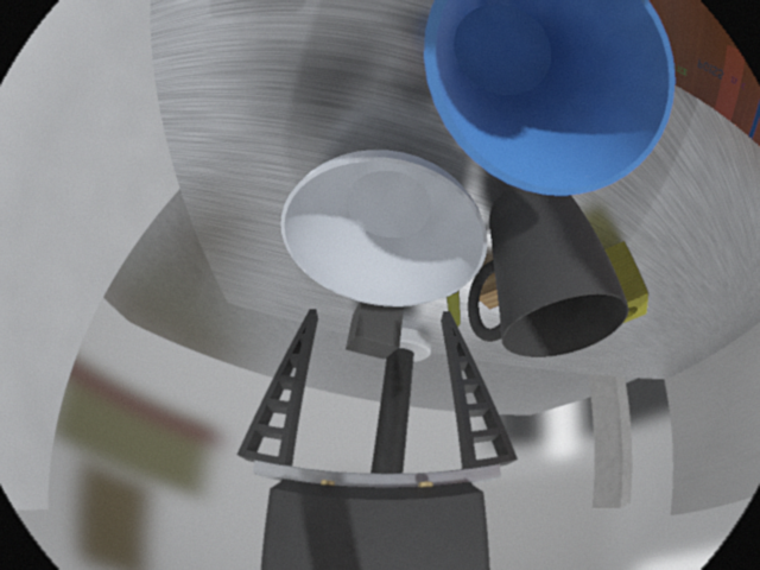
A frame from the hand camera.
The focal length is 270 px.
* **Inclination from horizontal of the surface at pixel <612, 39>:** 81 degrees
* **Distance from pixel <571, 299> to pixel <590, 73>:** 15.5 cm
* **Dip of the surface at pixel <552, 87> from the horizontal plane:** 81 degrees
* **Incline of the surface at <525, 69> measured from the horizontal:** 0 degrees
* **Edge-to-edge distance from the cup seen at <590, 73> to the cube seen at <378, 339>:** 22.9 cm
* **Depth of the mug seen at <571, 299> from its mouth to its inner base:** 9.4 cm
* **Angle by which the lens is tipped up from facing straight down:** 55 degrees
